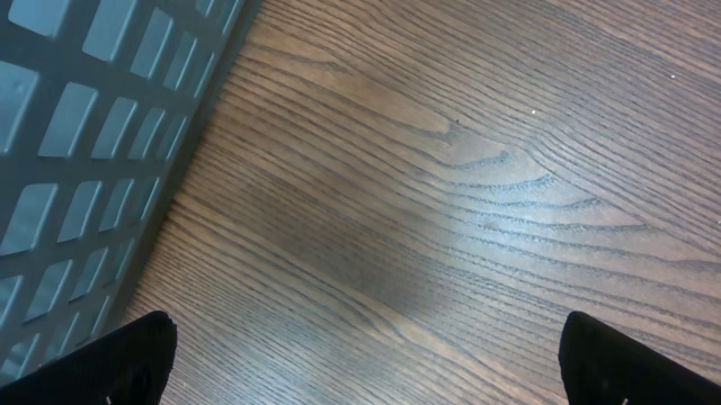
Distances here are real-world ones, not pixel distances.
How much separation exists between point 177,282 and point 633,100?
31.3 centimetres

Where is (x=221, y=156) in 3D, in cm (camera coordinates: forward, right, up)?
(24.1, -9.2, 3.1)

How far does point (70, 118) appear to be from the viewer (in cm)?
12.0

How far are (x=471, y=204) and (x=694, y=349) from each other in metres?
0.161

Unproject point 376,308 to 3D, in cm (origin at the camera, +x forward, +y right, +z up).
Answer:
(23.7, 1.0, -6.8)

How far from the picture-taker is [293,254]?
0.787 feet

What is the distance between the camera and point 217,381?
0.815 feet

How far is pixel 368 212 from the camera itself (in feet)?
0.769

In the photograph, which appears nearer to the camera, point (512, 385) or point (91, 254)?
point (91, 254)

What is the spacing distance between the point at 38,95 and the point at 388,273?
0.187m

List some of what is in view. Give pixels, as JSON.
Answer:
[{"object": "grey wire basket", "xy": [78, 146]}]

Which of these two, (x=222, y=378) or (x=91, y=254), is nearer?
(x=91, y=254)

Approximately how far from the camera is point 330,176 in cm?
23.5

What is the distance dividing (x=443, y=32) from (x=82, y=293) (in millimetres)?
244

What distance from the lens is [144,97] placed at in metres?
0.151

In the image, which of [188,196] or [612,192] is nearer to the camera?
[612,192]

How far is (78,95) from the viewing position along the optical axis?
0.118 meters

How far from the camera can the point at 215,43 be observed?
0.616 feet
